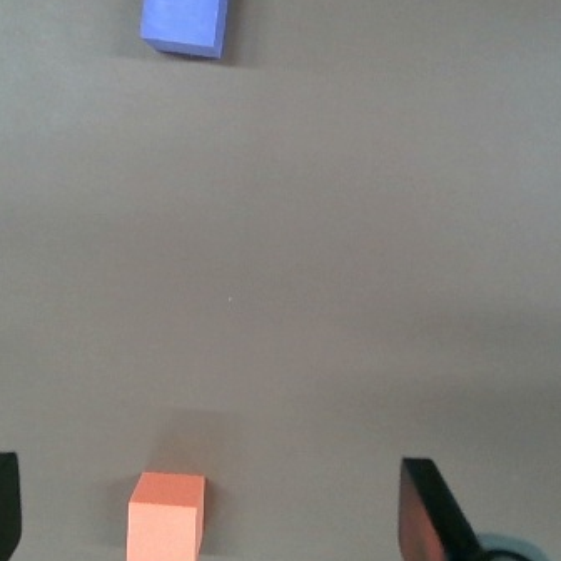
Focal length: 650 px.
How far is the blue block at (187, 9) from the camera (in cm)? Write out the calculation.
Physical size: about 6.4 cm
Edges: (144, 5), (226, 13)
Size in pixels = sqrt((226 - 144)^2 + (13 - 5)^2) = 82 px
Distance = focal length * physical size / size in pixels = 650 * 6.4 / 82 = 50.7 cm
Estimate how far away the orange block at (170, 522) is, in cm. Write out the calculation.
Physical size: about 6.4 cm
Edges: (129, 520), (203, 525)
Size in pixels = sqrt((203 - 129)^2 + (525 - 520)^2) = 74 px
Distance = focal length * physical size / size in pixels = 650 * 6.4 / 74 = 56.2 cm
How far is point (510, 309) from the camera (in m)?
0.580
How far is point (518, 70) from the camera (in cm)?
55.6
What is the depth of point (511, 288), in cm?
57.8
